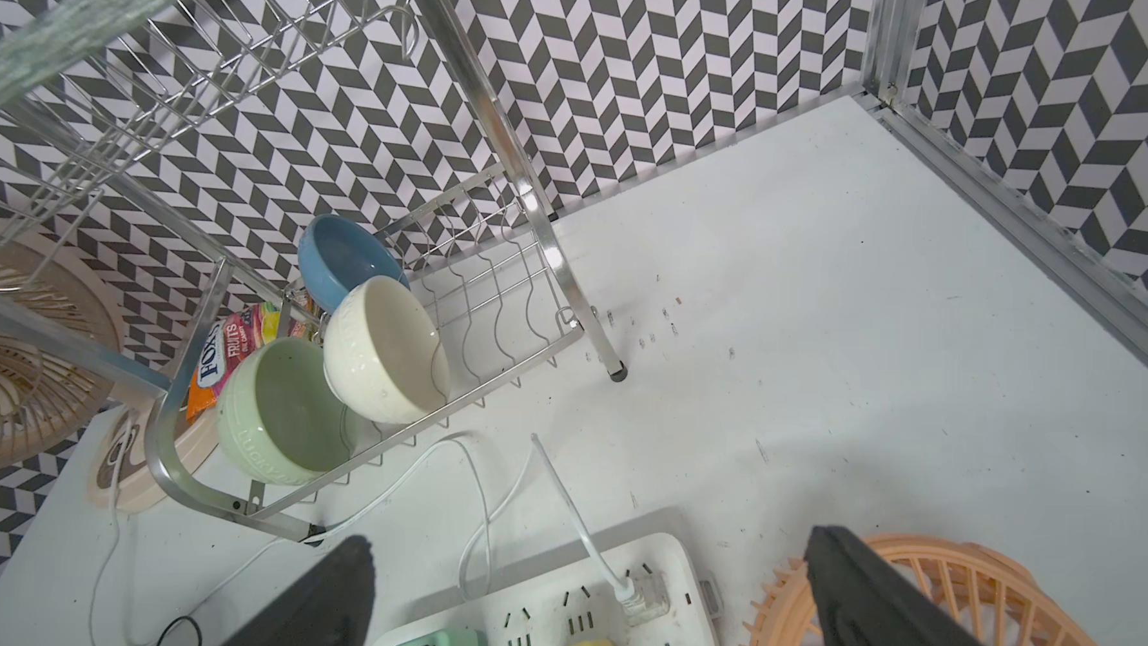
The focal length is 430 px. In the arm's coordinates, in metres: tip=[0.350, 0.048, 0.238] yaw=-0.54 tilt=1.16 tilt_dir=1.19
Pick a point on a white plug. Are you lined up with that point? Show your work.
White plug: at (638, 593)
Spot straight below the gripper: (683, 620)
Gap right in the picture ≈ -0.022 m
Gap up in the picture ≈ 0.011 m
Picture right, in the arm's axes = (cos(yaw), sin(yaw)) = (cos(-0.54), sin(-0.54)) = (0.858, -0.514)
Picture up, in the arm's axes = (-sin(yaw), cos(yaw)) = (0.514, 0.858)
Move = gap right × picture right + gap up × picture up = -0.022 × (0.858, -0.514) + 0.011 × (0.514, 0.858) = (-0.013, 0.021) m
Goal = tip + move = (0.350, 0.048) + (-0.013, 0.021) = (0.337, 0.069) m
Length of the move = √((-0.013)² + 0.021²) = 0.025 m
Lined up (within 0.02 m)? 0.025 ≥ 0.02, so no
